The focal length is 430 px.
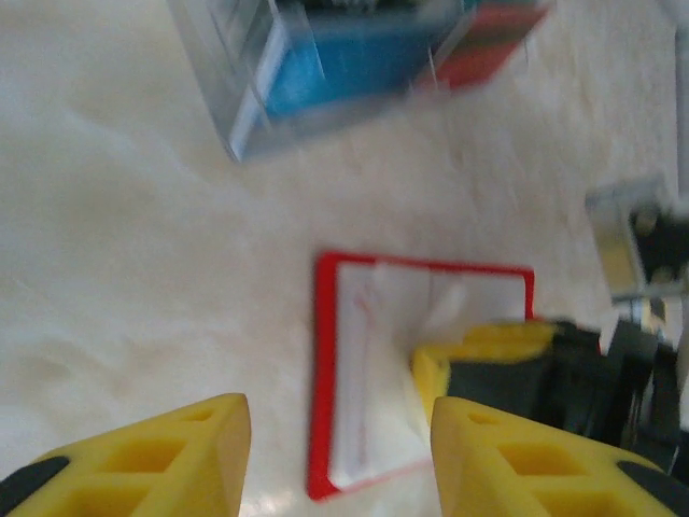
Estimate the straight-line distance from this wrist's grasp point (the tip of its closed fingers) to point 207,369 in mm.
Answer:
76

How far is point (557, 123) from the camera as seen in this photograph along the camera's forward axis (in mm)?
349

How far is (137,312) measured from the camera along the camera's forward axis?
13.8 cm

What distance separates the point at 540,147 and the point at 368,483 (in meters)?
0.274

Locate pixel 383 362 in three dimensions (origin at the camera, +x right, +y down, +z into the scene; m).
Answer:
(0.022, 0.047, 0.198)

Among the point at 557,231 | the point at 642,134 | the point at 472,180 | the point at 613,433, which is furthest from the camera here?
the point at 642,134

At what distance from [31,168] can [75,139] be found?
15 mm

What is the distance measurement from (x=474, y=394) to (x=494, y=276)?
0.420 feet

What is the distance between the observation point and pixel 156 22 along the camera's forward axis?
145 mm

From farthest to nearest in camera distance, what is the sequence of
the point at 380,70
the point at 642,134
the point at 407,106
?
1. the point at 642,134
2. the point at 407,106
3. the point at 380,70

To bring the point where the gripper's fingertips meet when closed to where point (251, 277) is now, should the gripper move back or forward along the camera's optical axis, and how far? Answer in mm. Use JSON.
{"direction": "forward", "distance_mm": 72}

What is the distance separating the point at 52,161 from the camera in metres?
0.125

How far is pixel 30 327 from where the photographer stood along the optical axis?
120 mm

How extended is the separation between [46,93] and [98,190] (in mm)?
31

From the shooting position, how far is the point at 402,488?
21.3 centimetres

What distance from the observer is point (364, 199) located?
20.6 centimetres

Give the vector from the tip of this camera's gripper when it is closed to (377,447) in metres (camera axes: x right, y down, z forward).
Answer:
(0.017, 0.049, 0.097)

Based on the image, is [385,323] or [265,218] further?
[385,323]

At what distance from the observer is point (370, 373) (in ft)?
0.630

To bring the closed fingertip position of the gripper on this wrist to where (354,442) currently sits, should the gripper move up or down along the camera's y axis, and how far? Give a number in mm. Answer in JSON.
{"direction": "down", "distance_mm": 45}

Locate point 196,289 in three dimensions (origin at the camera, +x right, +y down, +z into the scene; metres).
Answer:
(-0.050, 0.010, 0.151)

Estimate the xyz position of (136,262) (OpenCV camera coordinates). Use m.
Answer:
(-0.066, 0.000, 0.139)

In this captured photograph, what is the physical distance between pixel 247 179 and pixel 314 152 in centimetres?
3.7

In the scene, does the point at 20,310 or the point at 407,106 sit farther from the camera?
the point at 407,106

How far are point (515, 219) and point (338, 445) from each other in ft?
0.663

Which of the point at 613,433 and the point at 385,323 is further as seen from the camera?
the point at 385,323

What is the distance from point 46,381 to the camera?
0.122 meters
